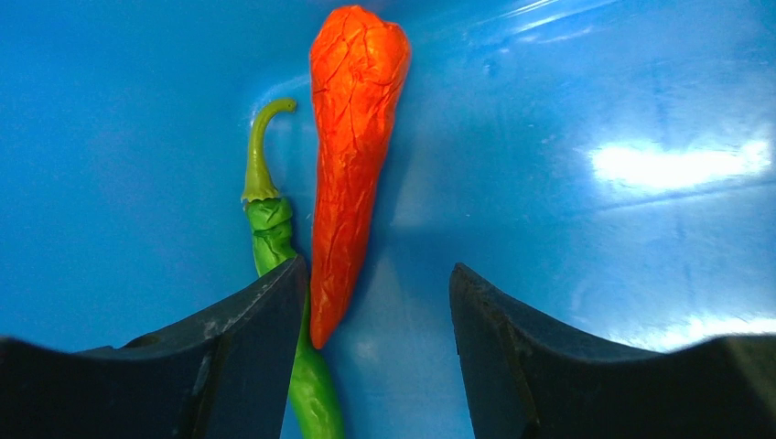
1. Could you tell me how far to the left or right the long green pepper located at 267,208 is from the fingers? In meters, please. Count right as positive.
-0.051
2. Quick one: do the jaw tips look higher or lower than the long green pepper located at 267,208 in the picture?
Lower.
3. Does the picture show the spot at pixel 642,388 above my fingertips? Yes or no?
No.
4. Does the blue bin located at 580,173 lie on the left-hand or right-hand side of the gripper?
right
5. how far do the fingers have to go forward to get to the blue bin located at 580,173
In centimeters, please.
3.1
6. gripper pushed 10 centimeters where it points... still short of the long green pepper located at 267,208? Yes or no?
No.
